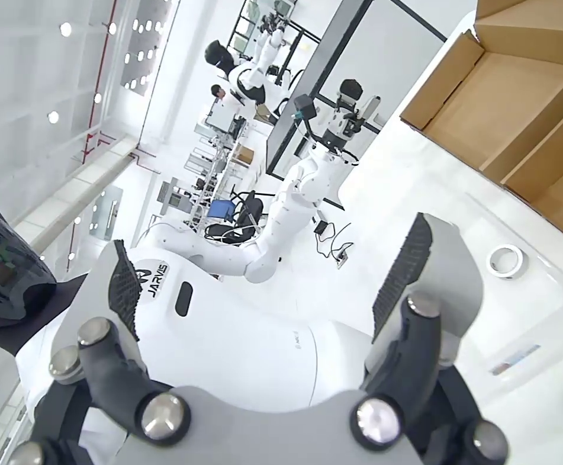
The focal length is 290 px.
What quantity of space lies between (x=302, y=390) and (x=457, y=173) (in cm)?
49.0

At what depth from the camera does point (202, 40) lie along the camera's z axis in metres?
4.516

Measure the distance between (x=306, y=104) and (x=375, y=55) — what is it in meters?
0.553

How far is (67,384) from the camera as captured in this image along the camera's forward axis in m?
0.075

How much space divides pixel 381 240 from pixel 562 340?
392 millimetres

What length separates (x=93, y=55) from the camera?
411.9 centimetres

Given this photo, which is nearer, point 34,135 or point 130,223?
point 34,135

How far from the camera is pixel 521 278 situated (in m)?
0.381

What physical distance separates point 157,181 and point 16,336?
5.547 m

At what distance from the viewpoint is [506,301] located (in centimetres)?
38.7

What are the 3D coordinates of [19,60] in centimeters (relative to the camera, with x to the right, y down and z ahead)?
(-304.5, -199.0, 298.4)

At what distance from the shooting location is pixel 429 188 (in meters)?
0.600

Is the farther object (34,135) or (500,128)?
(34,135)

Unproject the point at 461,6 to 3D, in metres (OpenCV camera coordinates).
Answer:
(1.245, -1.568, 1.860)

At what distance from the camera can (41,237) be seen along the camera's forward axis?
378.8 cm

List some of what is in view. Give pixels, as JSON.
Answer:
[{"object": "white ring", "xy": [507, 261]}]

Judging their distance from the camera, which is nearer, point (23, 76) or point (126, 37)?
point (23, 76)

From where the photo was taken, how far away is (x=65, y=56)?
362.3 cm
